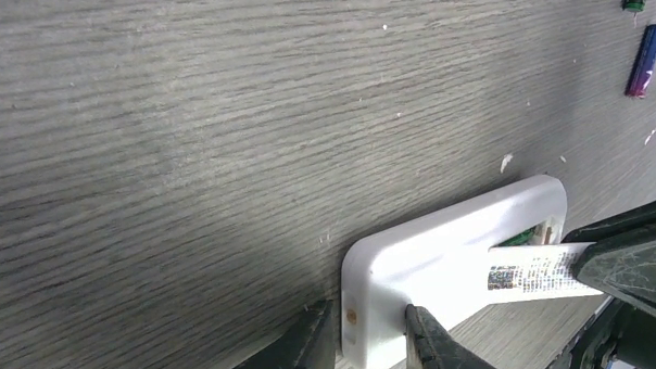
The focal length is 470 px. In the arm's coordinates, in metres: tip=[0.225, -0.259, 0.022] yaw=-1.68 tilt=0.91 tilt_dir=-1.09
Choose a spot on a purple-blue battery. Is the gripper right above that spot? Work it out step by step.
Purple-blue battery: pixel (646, 58)
Where the gripper would land: (366, 312)
Offset right in the picture ≈ 0.245 m
Offset up in the picture ≈ 0.073 m
Picture right, in the arm's axes = (cos(yaw), sin(yaw)) = (cos(-1.68), sin(-1.68)) = (-0.109, -0.994)
Picture up, in the arm's axes = (-sin(yaw), cos(yaw)) = (0.994, -0.109)
Move = offset right * picture right + offset up * picture up = 0.245 * (-0.109, -0.994) + 0.073 * (0.994, -0.109) = (0.046, -0.251) m
Goal = tip + move = (0.225, -0.259) + (0.046, -0.251) = (0.271, -0.510) m
Length of the move = sqrt(0.046^2 + (-0.251)^2) = 0.255 m
Lined up (within 0.02 m)? 0.255 >= 0.02, so no
